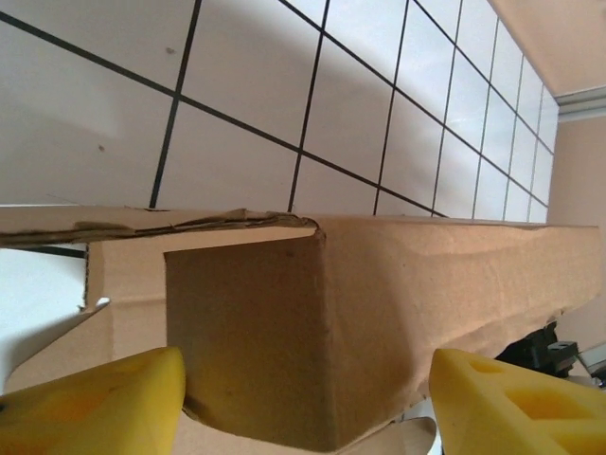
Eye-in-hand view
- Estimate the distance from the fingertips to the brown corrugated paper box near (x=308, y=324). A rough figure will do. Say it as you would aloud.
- Two centimetres.
